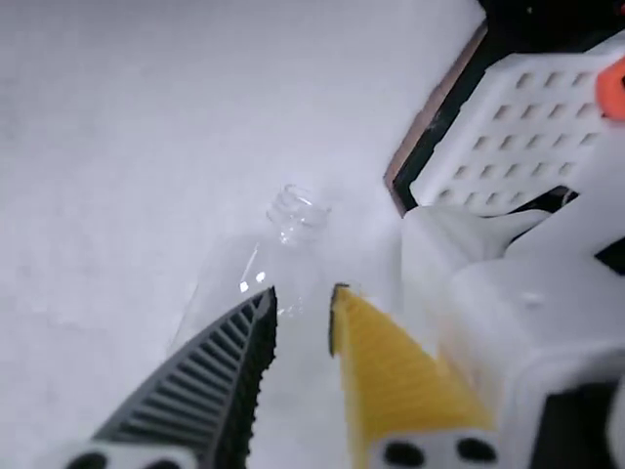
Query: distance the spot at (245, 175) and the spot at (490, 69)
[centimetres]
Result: About 9.1 cm
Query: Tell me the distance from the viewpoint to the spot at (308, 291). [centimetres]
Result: About 18.4 cm
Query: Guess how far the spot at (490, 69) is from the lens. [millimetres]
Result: About 144 mm
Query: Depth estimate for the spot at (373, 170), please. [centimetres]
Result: About 16.4 cm
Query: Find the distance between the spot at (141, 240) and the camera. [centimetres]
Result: About 17.4 cm
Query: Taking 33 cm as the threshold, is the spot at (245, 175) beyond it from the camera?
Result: No
